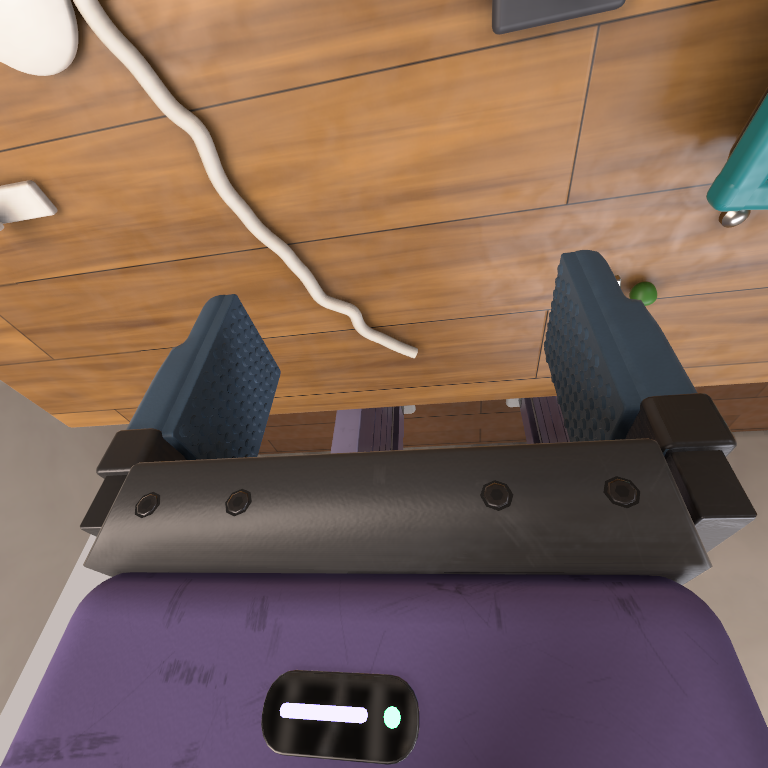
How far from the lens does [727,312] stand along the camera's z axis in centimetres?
50.0

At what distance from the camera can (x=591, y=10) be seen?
0.900 feet

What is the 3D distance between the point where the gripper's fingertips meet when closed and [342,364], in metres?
0.489

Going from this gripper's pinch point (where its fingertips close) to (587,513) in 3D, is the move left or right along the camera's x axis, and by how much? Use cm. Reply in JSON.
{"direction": "right", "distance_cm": 2.5}

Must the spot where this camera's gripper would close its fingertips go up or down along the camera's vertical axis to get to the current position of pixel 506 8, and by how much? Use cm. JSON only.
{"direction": "up", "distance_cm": 24.0}

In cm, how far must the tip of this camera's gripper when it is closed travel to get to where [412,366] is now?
48.2

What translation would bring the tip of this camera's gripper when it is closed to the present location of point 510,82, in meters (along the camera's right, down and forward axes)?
(0.100, -0.228, 0.197)

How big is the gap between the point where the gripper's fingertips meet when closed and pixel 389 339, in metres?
0.423

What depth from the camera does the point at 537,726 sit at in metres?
0.043

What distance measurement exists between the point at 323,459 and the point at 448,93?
1.232 feet

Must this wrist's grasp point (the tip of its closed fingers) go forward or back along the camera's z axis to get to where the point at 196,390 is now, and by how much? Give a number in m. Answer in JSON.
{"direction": "back", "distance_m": 0.029}

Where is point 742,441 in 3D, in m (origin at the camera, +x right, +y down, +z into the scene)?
(1.772, 0.284, 1.964)

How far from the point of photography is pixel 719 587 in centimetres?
161.7

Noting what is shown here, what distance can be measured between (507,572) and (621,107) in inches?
16.74

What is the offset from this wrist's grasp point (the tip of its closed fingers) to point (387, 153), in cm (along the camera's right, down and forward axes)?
(-0.1, -19.7, 24.4)

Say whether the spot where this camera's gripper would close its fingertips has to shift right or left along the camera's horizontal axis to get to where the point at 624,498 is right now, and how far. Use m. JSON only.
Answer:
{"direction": "right", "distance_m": 0.030}

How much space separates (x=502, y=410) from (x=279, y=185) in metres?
1.729

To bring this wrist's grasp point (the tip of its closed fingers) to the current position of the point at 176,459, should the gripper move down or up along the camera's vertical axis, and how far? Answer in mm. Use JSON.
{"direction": "down", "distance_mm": 38}

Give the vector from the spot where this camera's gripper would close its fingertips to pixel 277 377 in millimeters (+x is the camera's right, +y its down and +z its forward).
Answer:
(-44, 18, 18)

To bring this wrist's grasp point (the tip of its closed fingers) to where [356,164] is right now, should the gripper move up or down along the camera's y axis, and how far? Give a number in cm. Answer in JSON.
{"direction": "up", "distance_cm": 19.2}
